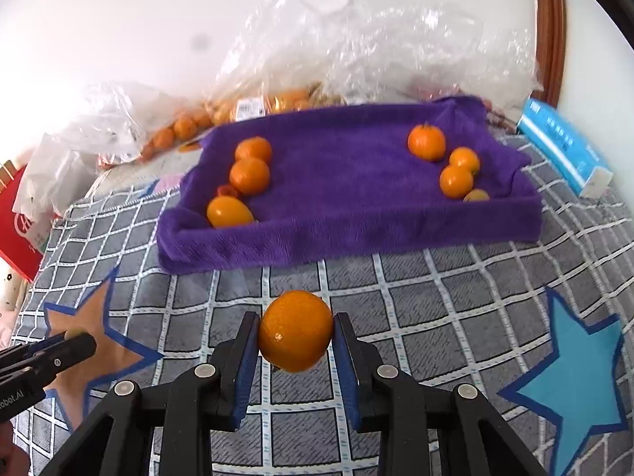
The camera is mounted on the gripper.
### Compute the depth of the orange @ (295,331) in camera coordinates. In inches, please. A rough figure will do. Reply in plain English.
4 inches, roughly.

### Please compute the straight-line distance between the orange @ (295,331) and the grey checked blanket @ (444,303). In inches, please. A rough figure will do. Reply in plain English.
Around 5 inches, point to point.

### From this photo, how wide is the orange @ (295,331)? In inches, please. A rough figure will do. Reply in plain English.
Around 1 inch across.

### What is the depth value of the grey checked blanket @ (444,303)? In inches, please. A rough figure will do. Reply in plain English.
Looks like 7 inches.

